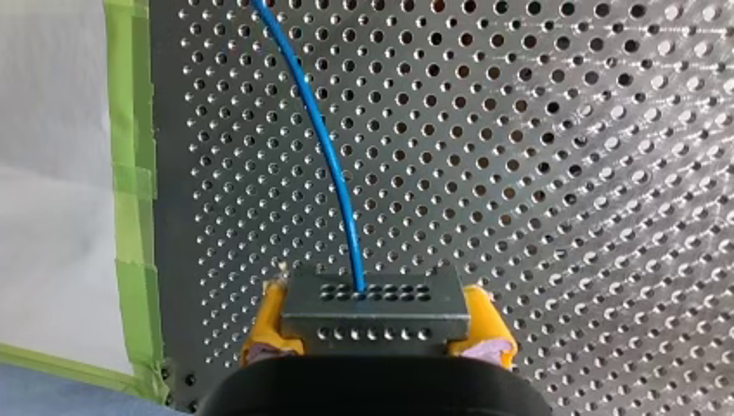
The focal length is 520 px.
The estimated depth of pixel x=587, y=75 from the camera is 33.2 centimeters.
The camera is separated from pixel x=632, y=70 by 32.3 centimeters.
Of the two, pixel x=324, y=89 and pixel x=369, y=307, the farther is pixel x=324, y=89.
The distance from the camera to pixel x=198, y=340 is 48.6 centimeters.
From where the picture was taken, pixel x=504, y=155 is about 35.9 centimeters away.
Pixel x=592, y=99 appears at a camera distance of 33.4 centimeters.
Taking depth into account, pixel x=504, y=155 and pixel x=369, y=307 are 27.2 centimeters apart.
